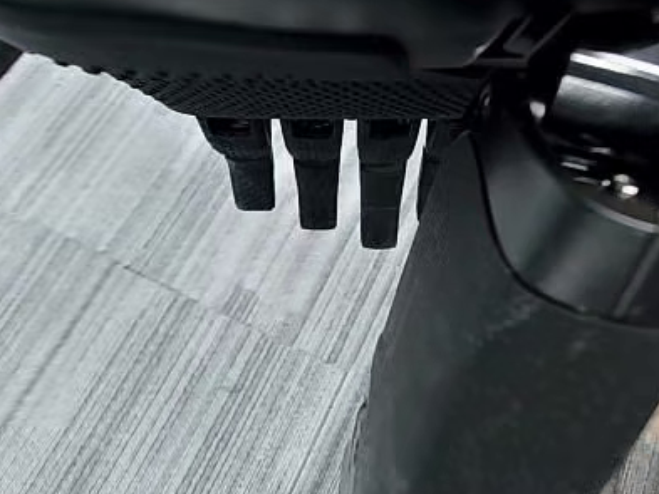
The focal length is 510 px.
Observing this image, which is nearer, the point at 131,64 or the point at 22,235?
the point at 131,64

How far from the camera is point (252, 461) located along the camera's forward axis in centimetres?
55.2

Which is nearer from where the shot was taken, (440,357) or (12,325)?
(440,357)

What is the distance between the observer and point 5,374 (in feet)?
1.879

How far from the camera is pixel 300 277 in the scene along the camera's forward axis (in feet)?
1.998

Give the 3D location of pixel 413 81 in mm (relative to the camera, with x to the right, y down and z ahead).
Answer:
(11, -22, 66)

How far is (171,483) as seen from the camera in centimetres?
54.9

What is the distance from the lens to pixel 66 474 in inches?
21.71

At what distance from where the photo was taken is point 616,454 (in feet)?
0.202

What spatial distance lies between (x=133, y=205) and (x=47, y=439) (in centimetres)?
26.2

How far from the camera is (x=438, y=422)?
0.223 ft

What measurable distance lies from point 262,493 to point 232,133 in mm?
506

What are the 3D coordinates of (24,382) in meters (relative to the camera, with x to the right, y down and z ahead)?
(-0.318, 0.140, 0.572)

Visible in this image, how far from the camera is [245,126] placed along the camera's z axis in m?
0.117

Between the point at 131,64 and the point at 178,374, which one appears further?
the point at 178,374

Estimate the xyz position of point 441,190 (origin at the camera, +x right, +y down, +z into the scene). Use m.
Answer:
(0.015, -0.007, 0.064)

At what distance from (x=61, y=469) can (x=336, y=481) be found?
0.910 ft

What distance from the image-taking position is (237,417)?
0.566 metres

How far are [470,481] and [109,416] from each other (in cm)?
57.5

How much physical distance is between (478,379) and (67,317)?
614 mm

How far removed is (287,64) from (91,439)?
595 millimetres
